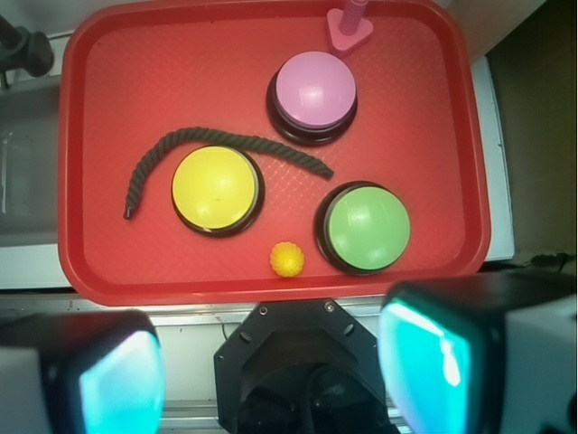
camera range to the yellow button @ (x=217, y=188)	25.1 cm.
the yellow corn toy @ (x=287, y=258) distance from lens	26.0 cm.
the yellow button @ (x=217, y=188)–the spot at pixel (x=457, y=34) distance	29.1 cm.
